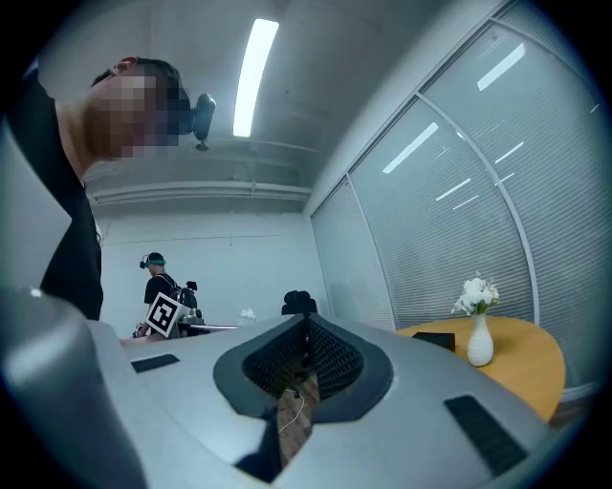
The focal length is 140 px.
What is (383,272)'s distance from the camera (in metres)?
1.247

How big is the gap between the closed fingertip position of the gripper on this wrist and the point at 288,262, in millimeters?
2267

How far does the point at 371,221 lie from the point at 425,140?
855mm

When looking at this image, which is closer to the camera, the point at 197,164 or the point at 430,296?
the point at 430,296

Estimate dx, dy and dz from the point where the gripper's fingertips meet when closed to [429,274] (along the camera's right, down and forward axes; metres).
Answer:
(0.920, 0.181, 0.766)

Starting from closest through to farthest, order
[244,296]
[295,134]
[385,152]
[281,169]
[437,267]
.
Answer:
1. [437,267]
2. [385,152]
3. [244,296]
4. [295,134]
5. [281,169]

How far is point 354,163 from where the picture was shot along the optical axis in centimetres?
148.2

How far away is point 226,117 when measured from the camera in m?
1.625

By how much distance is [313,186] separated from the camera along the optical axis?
2.378 meters

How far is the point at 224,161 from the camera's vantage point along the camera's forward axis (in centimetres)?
227.1

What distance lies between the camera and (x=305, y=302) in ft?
6.973

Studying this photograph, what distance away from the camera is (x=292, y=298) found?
1798mm

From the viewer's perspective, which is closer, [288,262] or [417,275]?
[417,275]

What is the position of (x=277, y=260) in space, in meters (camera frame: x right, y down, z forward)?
(-0.469, 0.276, 2.297)

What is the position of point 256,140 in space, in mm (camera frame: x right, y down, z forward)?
(-655, -1342, 1607)

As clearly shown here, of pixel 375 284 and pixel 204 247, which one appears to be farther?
pixel 204 247

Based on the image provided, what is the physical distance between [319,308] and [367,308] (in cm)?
97.2

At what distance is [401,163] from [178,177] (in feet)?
10.797

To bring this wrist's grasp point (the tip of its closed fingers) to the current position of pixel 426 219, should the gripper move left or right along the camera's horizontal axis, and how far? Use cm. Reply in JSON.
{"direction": "right", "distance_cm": 89.1}

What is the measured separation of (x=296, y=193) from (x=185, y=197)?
1.797m

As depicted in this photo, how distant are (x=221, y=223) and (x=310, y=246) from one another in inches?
61.50

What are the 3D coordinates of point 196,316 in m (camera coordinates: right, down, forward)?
(-0.227, 0.152, 0.237)

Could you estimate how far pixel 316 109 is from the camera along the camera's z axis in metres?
1.792

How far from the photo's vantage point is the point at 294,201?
2.859 meters

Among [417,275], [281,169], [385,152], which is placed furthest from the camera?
[281,169]

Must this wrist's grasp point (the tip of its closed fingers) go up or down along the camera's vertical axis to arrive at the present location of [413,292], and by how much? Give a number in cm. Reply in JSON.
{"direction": "down", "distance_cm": 35.0}

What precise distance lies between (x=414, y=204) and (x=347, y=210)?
81.1 centimetres
